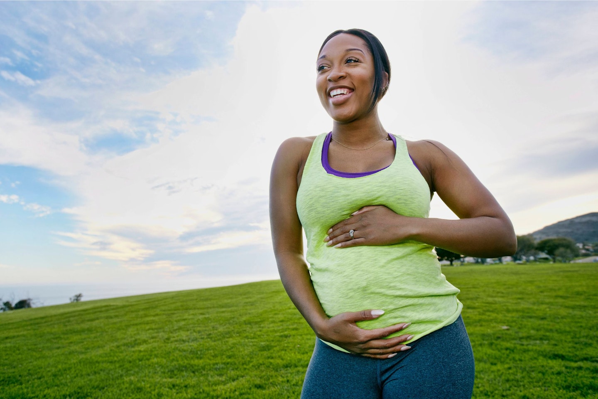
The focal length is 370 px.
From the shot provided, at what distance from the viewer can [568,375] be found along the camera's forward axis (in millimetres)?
5582

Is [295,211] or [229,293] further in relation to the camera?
[229,293]

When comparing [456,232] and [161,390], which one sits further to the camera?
[161,390]

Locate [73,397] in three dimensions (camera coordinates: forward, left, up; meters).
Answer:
(5.88, 3.59, -3.16)

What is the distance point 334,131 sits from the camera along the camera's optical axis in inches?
78.0

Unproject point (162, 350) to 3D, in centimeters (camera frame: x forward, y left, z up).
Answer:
(818, 302, -335)

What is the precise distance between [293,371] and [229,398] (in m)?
1.25

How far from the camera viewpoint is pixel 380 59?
6.21 ft

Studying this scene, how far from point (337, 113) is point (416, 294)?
938 mm

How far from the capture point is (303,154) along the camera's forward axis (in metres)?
1.88

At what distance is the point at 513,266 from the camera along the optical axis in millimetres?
32938

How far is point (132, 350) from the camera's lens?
8453 millimetres

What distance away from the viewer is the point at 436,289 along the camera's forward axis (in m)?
1.56

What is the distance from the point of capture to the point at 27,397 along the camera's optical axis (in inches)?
242

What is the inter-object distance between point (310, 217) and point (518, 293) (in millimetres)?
15084

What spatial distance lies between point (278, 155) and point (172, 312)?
1351 cm

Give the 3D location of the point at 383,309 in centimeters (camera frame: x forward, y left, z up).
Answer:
(153, -35, -45)

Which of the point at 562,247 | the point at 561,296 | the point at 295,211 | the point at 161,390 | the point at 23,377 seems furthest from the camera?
the point at 562,247

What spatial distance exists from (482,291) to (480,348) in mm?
8386

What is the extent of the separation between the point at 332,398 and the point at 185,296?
61.7 feet

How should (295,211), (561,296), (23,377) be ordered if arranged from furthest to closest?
(561,296) > (23,377) > (295,211)

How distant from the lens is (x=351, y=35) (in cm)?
192

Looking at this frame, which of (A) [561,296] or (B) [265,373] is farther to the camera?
(A) [561,296]
